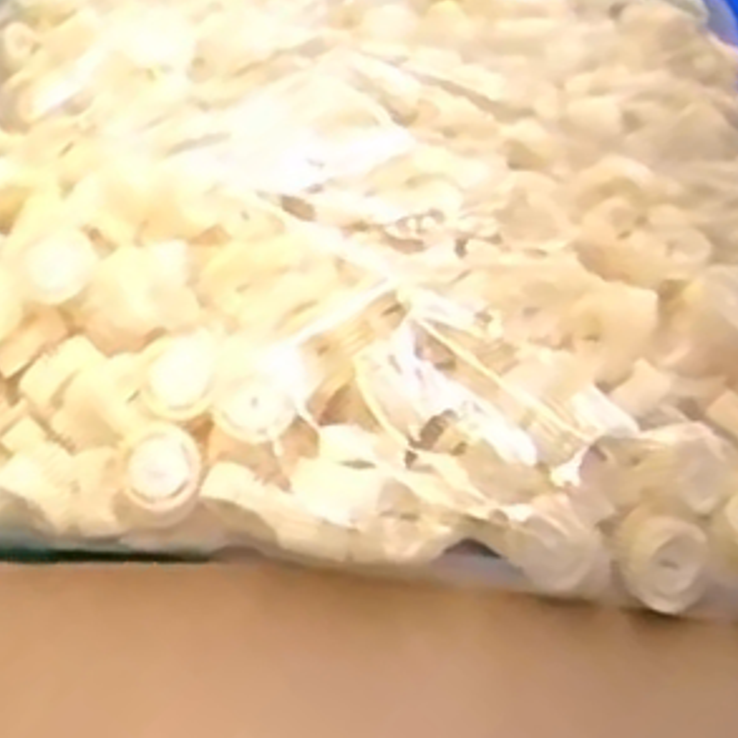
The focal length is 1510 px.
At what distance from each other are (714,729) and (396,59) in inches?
11.56

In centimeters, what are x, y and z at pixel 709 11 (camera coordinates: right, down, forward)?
(18.2, -19.1, 79.1)

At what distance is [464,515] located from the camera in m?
0.527

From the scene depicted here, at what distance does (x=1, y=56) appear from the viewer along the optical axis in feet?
2.240

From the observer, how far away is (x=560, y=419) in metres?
0.525

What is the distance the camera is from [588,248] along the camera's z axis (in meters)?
0.586

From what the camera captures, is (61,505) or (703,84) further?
(703,84)

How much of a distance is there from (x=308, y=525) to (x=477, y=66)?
265mm

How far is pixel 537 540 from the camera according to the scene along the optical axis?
0.527 meters

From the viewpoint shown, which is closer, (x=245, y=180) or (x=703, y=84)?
(x=245, y=180)

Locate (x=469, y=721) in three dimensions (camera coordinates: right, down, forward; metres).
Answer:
(0.034, 0.118, 0.527)

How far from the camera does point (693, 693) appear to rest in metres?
0.532

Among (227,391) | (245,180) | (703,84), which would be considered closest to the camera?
(227,391)

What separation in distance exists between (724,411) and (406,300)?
12.8 cm

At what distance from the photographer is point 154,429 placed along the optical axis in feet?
1.745

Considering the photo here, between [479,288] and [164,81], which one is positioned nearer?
[479,288]

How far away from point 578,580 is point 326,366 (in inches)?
4.65

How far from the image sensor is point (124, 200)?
23.32 inches

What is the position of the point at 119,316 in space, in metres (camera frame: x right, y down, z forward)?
(-0.094, -0.020, 0.575)

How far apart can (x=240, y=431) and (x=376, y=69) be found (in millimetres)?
184

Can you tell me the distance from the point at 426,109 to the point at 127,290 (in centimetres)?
15.8

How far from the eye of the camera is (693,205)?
615 mm

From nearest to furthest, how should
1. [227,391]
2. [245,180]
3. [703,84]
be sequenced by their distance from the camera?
[227,391], [245,180], [703,84]
